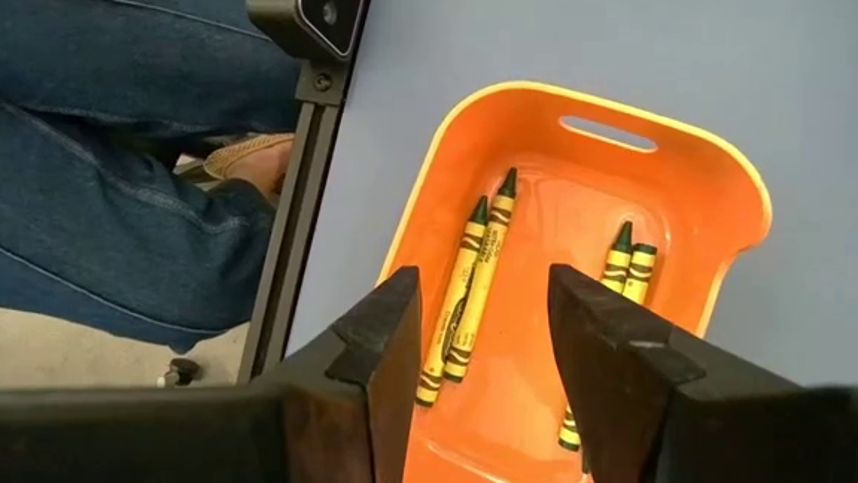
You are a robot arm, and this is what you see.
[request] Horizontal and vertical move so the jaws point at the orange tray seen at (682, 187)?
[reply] 7.6 centimetres right, 0.4 centimetres up
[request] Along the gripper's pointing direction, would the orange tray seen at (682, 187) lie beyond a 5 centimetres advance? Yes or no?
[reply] Yes
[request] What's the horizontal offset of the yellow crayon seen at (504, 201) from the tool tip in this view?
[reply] 1.6 centimetres right
